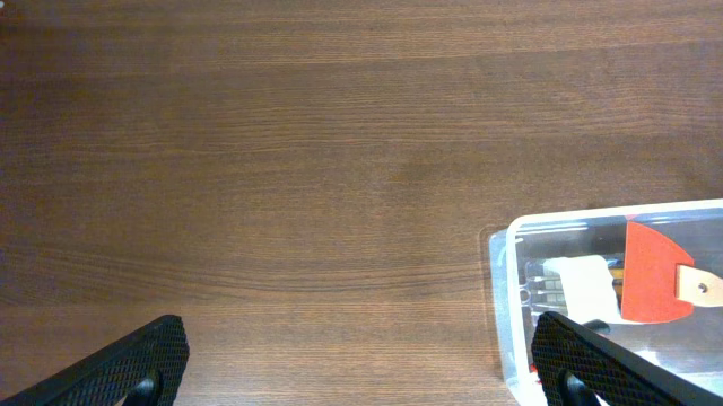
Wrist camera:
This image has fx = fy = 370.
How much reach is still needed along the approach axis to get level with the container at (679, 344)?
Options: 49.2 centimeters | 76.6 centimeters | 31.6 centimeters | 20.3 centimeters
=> 20.3 centimeters
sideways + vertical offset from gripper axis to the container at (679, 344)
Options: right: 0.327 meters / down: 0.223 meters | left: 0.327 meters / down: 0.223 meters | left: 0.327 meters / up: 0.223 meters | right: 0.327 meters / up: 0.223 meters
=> right: 0.327 meters / down: 0.223 meters
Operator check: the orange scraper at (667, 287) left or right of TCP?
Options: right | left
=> right
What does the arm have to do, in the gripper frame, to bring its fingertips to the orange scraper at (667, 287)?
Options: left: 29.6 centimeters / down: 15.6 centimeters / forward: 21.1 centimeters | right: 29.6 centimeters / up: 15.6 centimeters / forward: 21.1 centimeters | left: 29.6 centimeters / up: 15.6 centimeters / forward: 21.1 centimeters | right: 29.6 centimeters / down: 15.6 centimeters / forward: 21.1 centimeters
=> right: 29.6 centimeters / down: 15.6 centimeters / forward: 21.1 centimeters
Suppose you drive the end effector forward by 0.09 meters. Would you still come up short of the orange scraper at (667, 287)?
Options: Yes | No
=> Yes
